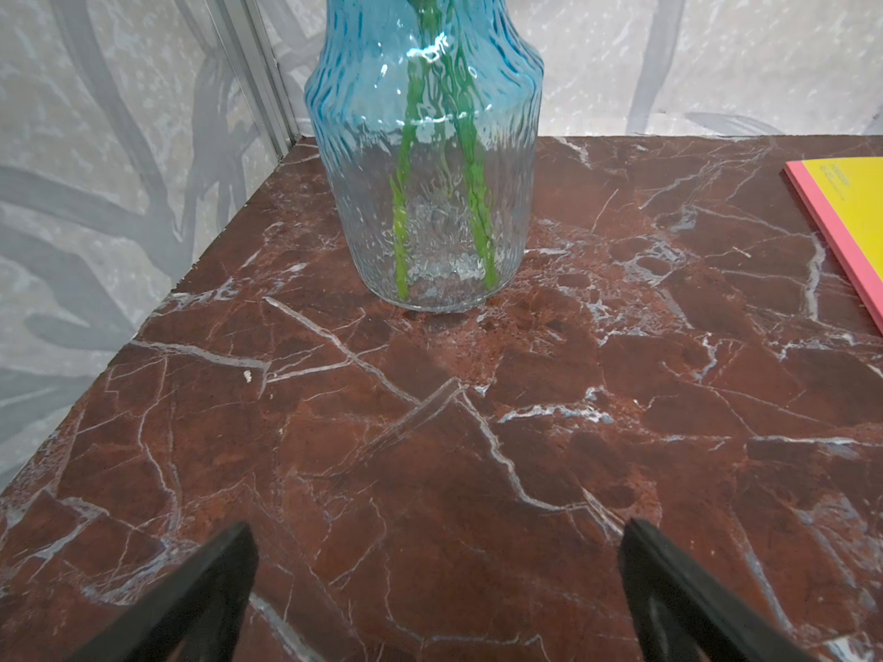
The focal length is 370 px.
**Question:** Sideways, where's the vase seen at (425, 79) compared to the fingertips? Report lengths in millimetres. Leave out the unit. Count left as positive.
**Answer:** 4

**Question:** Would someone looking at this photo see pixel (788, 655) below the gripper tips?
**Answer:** yes

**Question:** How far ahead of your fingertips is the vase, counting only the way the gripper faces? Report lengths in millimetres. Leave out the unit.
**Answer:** 122

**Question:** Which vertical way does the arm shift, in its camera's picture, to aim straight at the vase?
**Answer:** up

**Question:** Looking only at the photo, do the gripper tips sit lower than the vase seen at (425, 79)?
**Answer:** yes

